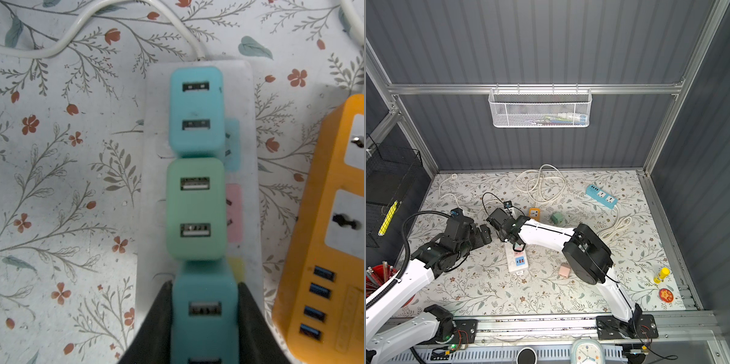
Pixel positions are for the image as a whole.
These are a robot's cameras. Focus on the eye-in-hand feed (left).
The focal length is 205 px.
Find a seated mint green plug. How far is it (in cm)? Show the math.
Location: (194, 207)
Edge pixels: (166, 210), (226, 209)
Apparent size = sqrt((226 - 166)^2 + (210 - 209)^2) = 60 px
Real size: about 2.5 cm
Distance = focal length * real size / apparent size = 205 * 2.5 / 60 = 8.5 cm
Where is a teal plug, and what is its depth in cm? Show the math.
Location: (204, 314)
Edge pixels: (172, 311), (237, 311)
Apparent size = 237 - 172 = 65 px
Real size: about 2.5 cm
Distance = focal length * real size / apparent size = 205 * 2.5 / 65 = 7.9 cm
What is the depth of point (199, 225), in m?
0.09
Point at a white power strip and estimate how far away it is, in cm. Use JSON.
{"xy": [150, 157], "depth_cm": 13.8}
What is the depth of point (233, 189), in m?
0.13
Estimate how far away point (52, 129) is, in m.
0.18
